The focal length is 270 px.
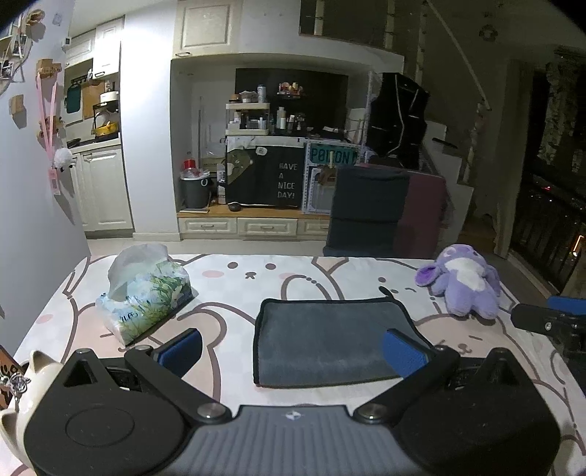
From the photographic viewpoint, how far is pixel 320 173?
2.007 metres

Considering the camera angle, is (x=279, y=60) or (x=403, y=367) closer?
(x=403, y=367)

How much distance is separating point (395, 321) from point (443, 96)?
214.9cm

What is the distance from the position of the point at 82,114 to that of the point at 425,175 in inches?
126.64

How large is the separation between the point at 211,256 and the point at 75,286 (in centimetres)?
36.3

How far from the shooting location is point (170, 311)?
18.70 inches

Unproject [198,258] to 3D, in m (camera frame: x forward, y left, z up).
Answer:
(0.647, 0.230, 0.022)

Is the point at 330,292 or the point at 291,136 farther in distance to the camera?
the point at 291,136

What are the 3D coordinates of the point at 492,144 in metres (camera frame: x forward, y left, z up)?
(2.158, -2.181, 1.343)

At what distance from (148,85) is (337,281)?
6.500 feet

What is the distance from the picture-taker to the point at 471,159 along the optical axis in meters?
1.943

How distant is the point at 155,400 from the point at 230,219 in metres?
2.181

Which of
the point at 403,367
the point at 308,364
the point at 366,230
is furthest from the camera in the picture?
the point at 366,230

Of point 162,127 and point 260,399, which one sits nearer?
point 260,399

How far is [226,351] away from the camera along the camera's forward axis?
425mm

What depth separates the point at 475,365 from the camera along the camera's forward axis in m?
0.084

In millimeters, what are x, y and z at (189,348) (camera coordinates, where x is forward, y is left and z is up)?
(125, 51, -40)

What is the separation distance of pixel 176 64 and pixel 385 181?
173.2 cm

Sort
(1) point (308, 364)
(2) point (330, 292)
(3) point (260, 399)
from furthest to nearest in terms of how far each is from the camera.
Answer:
1. (2) point (330, 292)
2. (1) point (308, 364)
3. (3) point (260, 399)

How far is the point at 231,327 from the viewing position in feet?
1.542

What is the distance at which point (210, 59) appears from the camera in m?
1.548

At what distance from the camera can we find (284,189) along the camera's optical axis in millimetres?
2133

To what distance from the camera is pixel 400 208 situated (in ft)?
4.240
